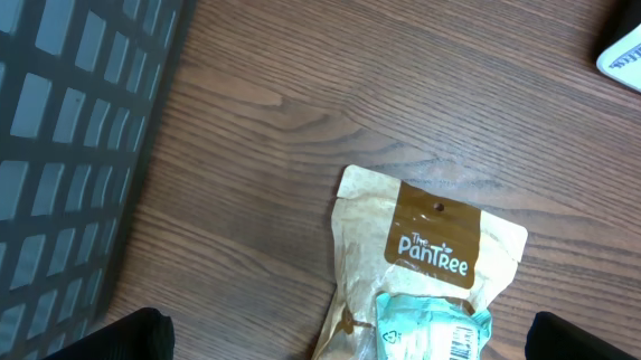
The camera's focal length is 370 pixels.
> Is the brown snack bag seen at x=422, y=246 positioned less than 7 centimetres from the arm's fingertips?
no
> on the wrist cam picture how far up or down is the barcode seen at x=461, y=346 from where the fingers aim
[centimetres] Reply in plain English.
In the tool frame, the up-or-down offset from the tool line to the barcode seen at x=461, y=346 is 11.6 centimetres down.
> Is the barcode seen at x=461, y=346 sitting left or right of the fingertips? Reply in plain English.
With respect to the fingers, the barcode seen at x=461, y=346 is located on the right.
> please estimate depth for the barcode seen at x=461, y=346
[centimetres] Reply in plain English.
The distance from the camera to the barcode seen at x=461, y=346 is 23.6 centimetres.
